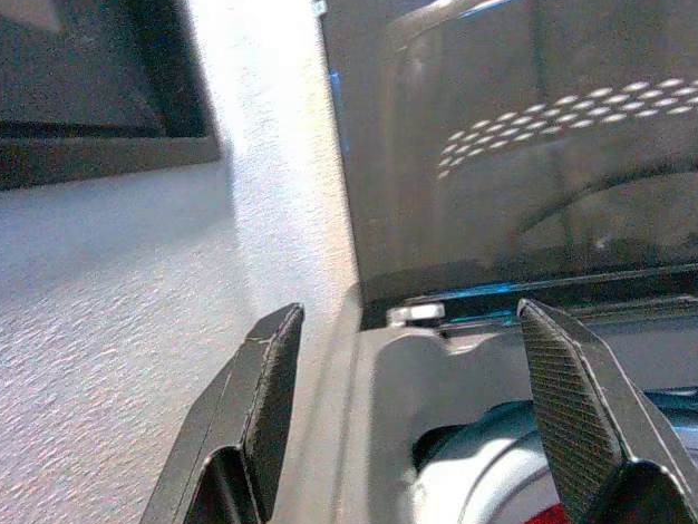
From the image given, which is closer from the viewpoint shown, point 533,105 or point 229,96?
point 533,105

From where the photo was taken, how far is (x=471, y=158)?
0.367 metres

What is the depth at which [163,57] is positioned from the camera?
0.452m

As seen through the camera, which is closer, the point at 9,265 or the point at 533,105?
the point at 9,265

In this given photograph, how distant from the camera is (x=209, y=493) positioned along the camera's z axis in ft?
0.221

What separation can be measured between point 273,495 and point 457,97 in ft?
1.107

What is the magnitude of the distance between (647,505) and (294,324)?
7.0 centimetres

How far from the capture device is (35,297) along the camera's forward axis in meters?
0.237

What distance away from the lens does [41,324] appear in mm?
240

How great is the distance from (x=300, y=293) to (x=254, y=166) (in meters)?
0.178

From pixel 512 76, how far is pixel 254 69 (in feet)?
0.942

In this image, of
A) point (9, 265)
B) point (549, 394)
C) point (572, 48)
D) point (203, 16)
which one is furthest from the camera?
point (203, 16)

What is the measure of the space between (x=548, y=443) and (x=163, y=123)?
1.494 feet

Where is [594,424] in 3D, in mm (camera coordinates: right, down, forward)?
(41, 27, 75)

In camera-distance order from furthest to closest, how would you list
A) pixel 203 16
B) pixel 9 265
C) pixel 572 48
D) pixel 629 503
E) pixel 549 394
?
1. pixel 203 16
2. pixel 572 48
3. pixel 9 265
4. pixel 549 394
5. pixel 629 503

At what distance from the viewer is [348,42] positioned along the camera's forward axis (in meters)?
0.350

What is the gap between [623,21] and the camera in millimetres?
326

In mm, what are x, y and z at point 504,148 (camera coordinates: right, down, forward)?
(125, -91, 363)

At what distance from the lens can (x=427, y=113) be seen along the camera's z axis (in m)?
0.360

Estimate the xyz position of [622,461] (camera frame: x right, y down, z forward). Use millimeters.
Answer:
(41, 30, 67)

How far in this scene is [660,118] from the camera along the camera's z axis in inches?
13.49

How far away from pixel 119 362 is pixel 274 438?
0.836ft
